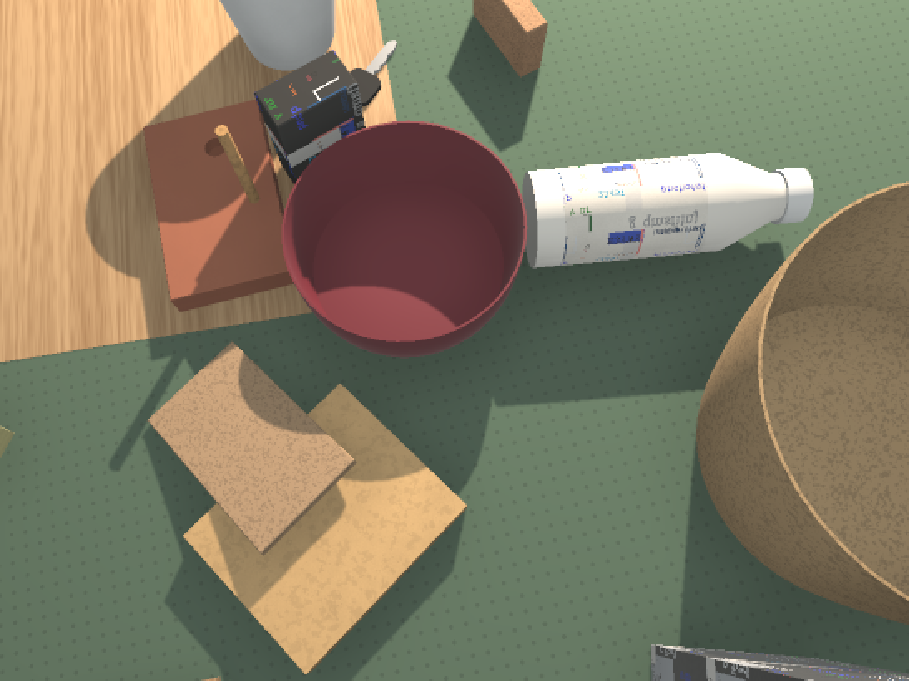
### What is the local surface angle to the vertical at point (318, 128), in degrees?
~0°.

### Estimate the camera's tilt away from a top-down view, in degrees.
~20°.

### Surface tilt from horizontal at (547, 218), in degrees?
~28°.

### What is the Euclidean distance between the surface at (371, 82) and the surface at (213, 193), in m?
~0.131 metres.

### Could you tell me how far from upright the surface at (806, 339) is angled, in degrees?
~90°.

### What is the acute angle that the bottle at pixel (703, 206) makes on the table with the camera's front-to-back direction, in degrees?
~83°.

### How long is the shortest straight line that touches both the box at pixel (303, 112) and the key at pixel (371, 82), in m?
~0.017 metres.

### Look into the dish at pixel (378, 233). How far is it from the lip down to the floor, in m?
~0.049 metres.

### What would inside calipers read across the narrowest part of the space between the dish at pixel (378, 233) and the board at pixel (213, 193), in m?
~0.003 metres.

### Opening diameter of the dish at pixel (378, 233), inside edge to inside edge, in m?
~0.131 metres.

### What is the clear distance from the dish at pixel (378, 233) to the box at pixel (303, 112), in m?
~0.012 metres.

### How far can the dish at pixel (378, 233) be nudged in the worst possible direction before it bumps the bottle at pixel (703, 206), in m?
~0.005 metres.

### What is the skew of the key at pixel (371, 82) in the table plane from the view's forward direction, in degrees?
~31°.

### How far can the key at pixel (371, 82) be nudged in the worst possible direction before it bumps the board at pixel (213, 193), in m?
~0.053 metres.

